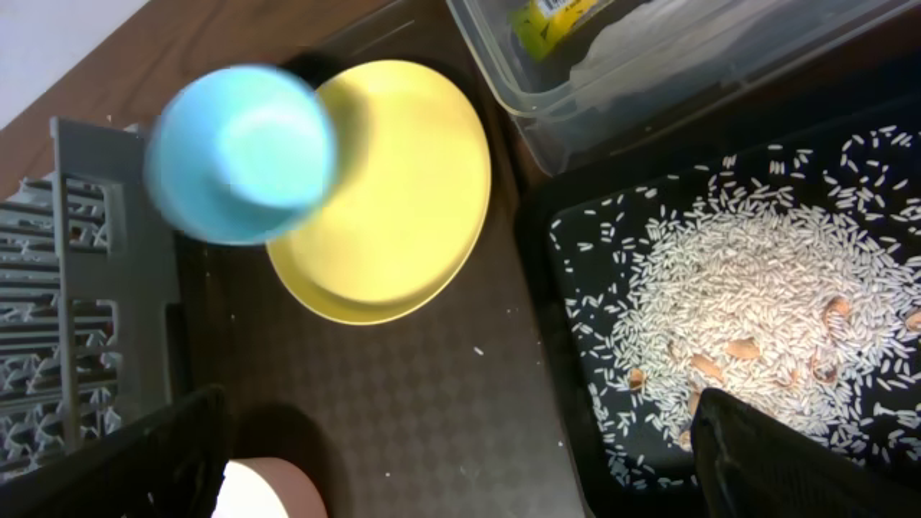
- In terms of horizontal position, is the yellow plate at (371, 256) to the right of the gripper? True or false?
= False.
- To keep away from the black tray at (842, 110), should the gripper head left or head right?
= left
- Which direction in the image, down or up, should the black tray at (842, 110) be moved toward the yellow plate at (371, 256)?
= down
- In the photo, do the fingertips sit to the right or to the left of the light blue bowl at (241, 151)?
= right
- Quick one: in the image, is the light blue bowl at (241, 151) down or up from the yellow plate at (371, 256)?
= up
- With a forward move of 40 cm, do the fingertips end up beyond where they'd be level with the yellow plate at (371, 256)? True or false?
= True.
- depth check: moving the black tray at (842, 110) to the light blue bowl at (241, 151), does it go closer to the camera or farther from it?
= farther
